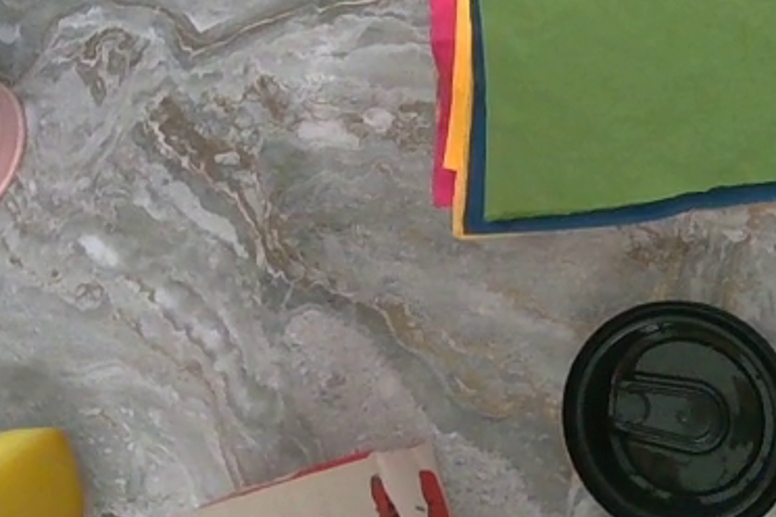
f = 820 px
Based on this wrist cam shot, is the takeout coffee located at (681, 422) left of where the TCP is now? no
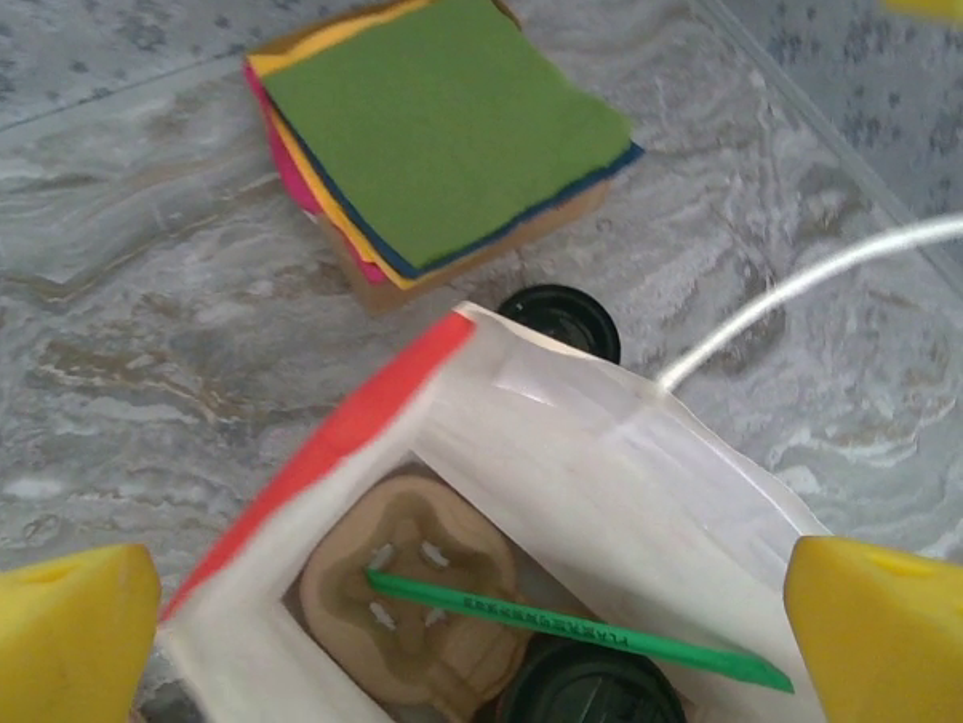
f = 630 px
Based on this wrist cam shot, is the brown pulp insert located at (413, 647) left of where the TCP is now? yes
